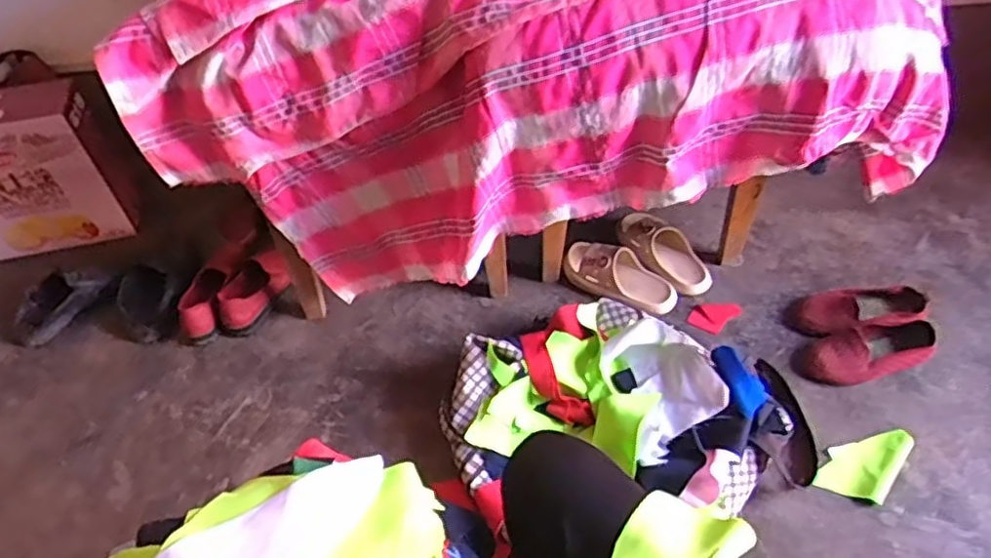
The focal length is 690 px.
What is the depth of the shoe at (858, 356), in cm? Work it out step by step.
Edges: (798, 371), (937, 333)
Actual size across the view ≈ 23.9 cm
Size in pixels = √((937 - 798)² + (371 - 333)²) = 144 px
Depth = focal length · actual size / size in pixels = 690 · 23.9 / 144 = 114.5 cm
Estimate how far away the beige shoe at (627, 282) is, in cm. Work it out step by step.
Edges: (563, 258), (678, 296)
Actual size across the view ≈ 22.6 cm
Size in pixels = √((678 - 563)² + (296 - 258)²) = 121 px
Depth = focal length · actual size / size in pixels = 690 · 22.6 / 121 = 128.9 cm
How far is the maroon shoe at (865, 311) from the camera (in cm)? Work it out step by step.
Edges: (785, 320), (927, 296)
Actual size across the view ≈ 25.5 cm
Size in pixels = √((927 - 785)² + (320 - 296)²) = 144 px
Depth = focal length · actual size / size in pixels = 690 · 25.5 / 144 = 122.2 cm
